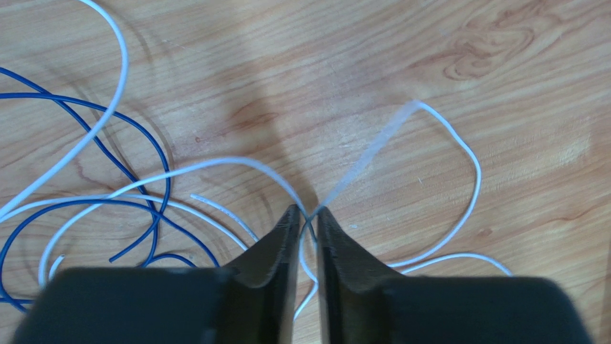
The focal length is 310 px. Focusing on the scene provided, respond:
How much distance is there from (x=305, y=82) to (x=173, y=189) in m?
0.077

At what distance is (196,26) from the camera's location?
12.0 centimetres

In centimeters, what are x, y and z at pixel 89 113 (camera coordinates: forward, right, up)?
(12.5, -9.0, 2.5)

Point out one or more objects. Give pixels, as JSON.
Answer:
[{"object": "white cable", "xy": [479, 179]}]

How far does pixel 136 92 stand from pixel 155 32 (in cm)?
2.5

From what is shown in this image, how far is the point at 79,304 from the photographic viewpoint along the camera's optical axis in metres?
0.031

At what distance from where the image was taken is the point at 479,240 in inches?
7.16

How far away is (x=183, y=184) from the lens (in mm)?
141

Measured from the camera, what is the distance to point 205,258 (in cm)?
15.6

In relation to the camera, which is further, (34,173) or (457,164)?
(457,164)

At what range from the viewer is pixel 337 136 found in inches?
5.72

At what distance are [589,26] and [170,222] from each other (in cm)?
21.9

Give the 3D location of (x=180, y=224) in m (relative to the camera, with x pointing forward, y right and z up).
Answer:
(0.148, -0.062, -0.024)

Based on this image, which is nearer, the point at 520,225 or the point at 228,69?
the point at 228,69

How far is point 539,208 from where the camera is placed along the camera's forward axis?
18.1 centimetres

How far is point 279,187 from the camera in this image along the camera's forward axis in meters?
0.149

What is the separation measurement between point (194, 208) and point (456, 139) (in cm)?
13.3
